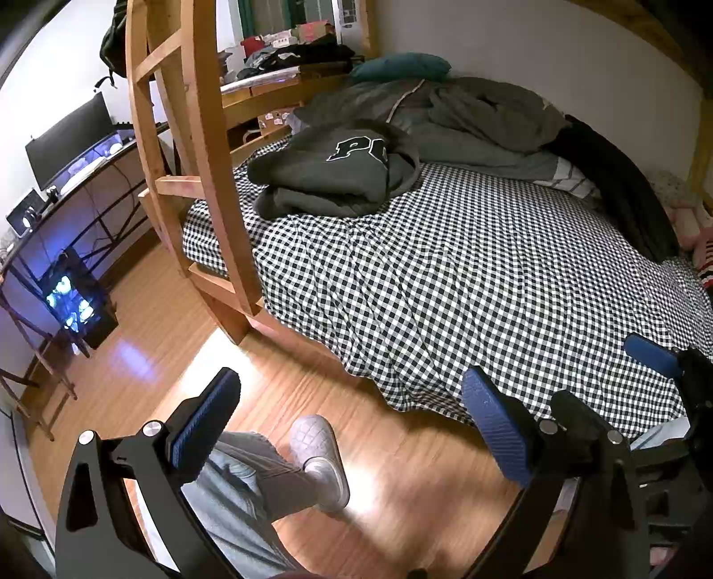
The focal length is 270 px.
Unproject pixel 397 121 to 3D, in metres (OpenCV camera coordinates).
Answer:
(0.124, -0.504, 0.659)

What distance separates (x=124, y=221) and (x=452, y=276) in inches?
86.89

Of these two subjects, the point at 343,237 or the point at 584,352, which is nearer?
the point at 584,352

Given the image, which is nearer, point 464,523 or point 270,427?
point 464,523

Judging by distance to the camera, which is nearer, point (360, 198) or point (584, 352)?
point (584, 352)

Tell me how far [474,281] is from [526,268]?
0.102m

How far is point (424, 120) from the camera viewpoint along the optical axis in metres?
0.633

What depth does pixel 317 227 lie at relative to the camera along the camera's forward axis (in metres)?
0.490

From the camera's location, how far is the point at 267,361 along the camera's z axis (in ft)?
3.063

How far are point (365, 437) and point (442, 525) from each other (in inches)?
13.87

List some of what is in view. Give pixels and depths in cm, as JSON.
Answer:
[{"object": "pale quilted slipper", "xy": [321, 461], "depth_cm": 62.8}]

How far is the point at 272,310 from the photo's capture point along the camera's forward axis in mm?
562

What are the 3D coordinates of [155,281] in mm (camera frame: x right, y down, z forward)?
(-1210, -109, 1363)

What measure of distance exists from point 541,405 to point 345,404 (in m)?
0.599

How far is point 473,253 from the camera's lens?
41.2cm

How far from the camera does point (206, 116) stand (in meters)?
0.285

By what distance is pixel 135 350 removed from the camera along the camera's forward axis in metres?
1.027

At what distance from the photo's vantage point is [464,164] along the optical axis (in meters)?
0.618
